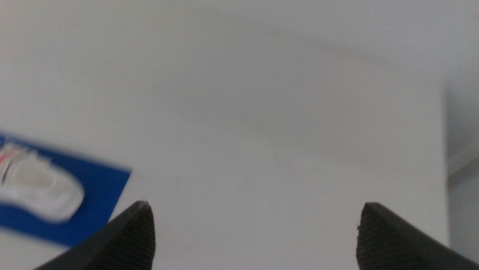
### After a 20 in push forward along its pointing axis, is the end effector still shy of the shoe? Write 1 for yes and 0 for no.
0

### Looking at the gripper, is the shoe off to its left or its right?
Should be left.

